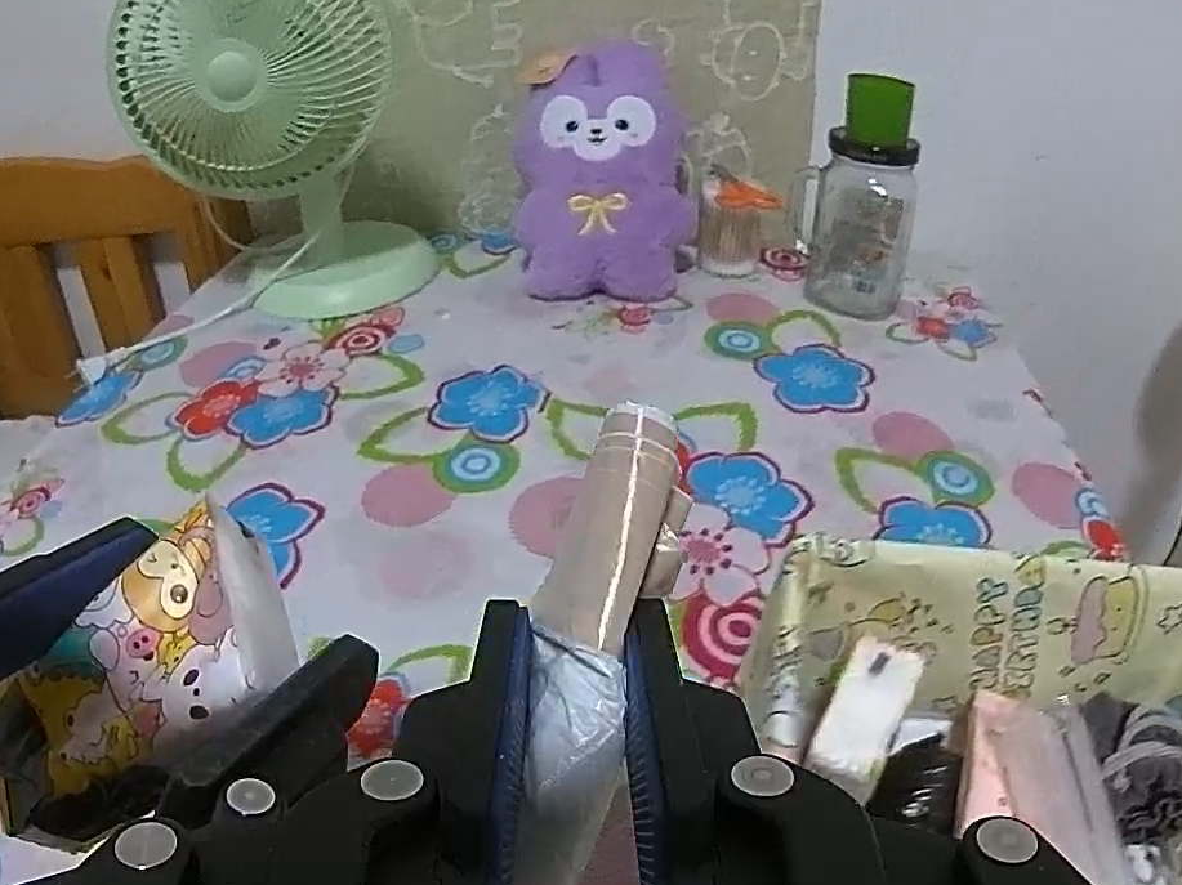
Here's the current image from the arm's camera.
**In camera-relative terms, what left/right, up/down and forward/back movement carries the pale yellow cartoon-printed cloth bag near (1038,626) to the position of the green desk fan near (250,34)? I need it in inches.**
15.1 in to the left, 13.1 in up, 7.9 in forward

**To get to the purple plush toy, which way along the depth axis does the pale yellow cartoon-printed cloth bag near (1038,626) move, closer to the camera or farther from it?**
farther

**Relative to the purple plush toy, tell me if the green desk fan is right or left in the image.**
left

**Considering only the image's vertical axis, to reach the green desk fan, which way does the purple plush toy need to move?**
up

